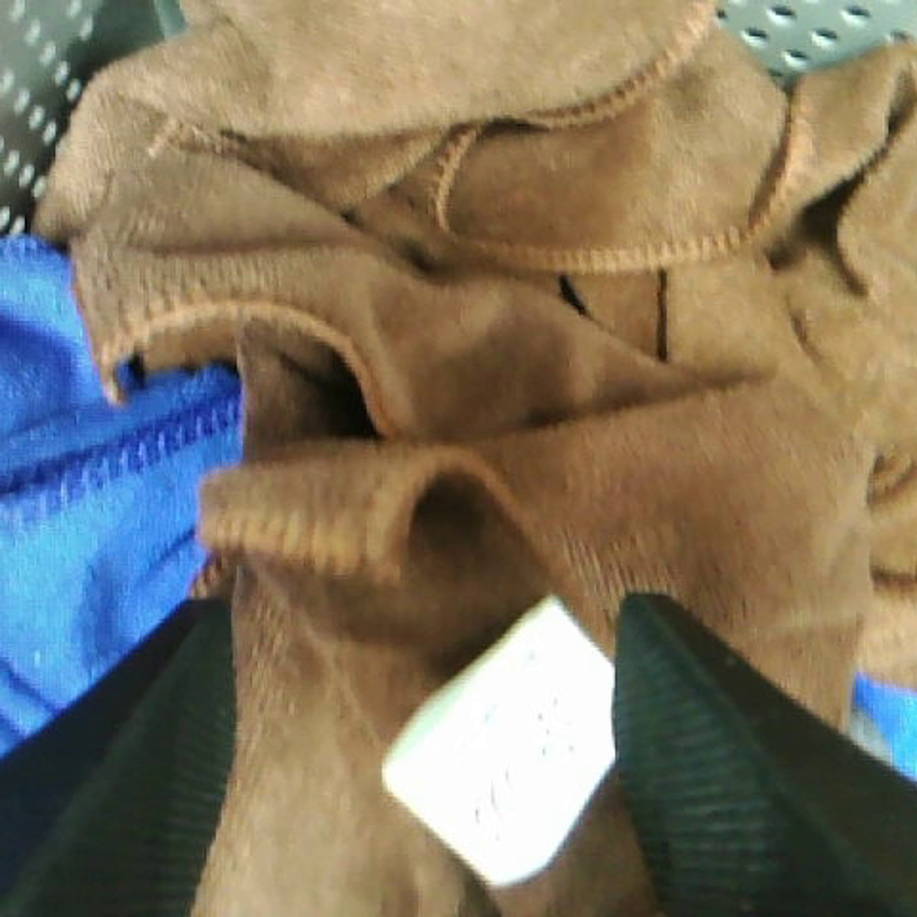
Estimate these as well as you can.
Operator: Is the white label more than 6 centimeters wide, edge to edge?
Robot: no
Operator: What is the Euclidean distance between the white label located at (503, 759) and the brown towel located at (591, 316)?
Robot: Just about 10 centimeters.
